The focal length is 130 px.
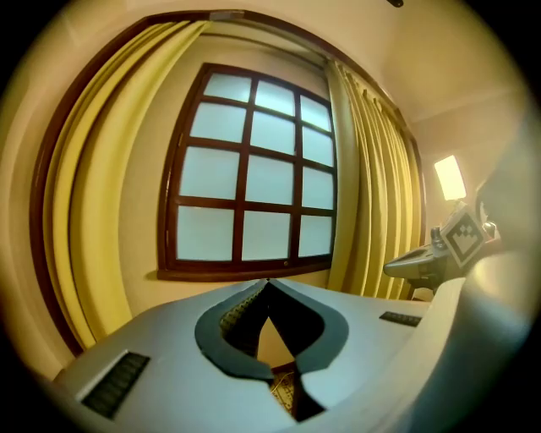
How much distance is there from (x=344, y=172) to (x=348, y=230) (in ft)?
0.952

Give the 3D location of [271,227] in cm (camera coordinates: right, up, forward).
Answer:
(1.4, -5.5, 56.6)

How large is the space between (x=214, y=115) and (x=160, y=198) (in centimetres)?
43.4

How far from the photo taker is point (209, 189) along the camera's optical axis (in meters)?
0.477

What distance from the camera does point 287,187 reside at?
593 millimetres

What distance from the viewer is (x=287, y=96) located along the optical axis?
603 mm

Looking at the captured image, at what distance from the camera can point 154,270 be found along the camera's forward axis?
14.94 inches

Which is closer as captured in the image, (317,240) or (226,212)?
(226,212)

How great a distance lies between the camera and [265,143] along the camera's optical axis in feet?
1.822

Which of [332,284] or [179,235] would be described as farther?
[332,284]

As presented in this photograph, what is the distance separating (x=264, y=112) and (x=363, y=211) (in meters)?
0.696

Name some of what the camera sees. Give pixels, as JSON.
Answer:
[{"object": "window", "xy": [254, 177]}, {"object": "lit wall lamp", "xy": [450, 175]}]

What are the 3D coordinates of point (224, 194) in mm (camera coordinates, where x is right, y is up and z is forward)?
(-179, 81, 497)

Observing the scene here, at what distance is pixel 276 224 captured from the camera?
57.4cm

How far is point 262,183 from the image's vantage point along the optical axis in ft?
1.808

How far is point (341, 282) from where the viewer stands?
552 mm

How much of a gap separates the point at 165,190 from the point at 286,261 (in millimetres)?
603

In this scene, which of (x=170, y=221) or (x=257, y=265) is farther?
(x=257, y=265)
